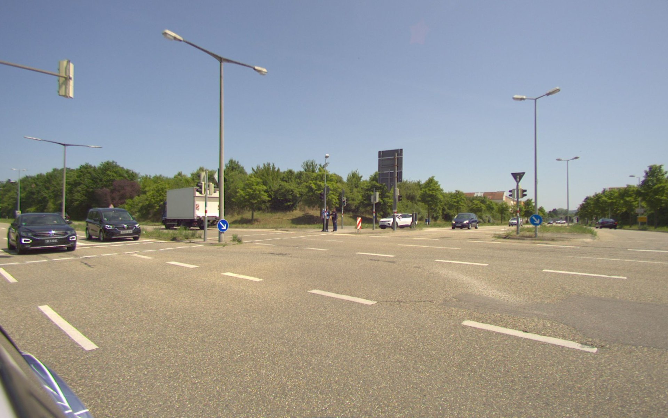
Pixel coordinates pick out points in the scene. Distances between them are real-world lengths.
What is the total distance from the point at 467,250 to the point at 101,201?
7294 cm

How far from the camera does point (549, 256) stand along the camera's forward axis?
11168 mm

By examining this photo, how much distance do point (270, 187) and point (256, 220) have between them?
220 inches

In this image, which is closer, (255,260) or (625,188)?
(255,260)

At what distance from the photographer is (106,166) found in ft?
252

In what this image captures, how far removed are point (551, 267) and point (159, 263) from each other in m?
10.9

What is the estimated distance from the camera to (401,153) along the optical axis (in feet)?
95.3

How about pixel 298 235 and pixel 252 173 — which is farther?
pixel 252 173

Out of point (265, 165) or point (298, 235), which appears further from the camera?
point (265, 165)

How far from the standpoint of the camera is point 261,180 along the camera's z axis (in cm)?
5298

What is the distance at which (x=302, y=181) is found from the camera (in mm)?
52738

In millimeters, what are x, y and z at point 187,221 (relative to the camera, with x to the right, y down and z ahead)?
(-12193, 1103, 29812)

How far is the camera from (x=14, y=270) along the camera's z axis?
9.54 metres

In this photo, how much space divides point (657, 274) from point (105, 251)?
57.9ft

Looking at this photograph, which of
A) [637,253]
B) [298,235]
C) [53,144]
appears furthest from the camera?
[53,144]

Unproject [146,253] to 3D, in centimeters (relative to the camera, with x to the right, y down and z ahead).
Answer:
(-683, 167, 1303)

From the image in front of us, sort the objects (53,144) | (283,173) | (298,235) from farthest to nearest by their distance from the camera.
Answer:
(283,173)
(53,144)
(298,235)

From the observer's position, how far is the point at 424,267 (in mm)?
9099

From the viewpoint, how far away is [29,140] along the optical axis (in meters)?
35.8

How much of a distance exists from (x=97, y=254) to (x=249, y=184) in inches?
1250

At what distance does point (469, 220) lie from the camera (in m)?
33.5

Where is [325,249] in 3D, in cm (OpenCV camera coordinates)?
(-14, 164, 1409)

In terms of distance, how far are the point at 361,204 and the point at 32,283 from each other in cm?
4879
